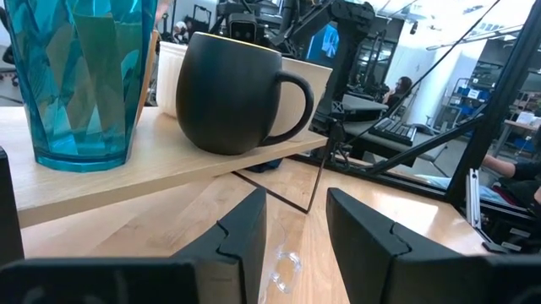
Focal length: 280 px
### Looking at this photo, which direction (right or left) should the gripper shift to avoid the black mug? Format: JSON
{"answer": "right"}

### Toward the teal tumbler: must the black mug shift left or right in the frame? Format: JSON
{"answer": "left"}

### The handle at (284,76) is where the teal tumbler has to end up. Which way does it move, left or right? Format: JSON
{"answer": "right"}

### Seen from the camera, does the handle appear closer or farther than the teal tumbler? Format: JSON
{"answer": "farther"}

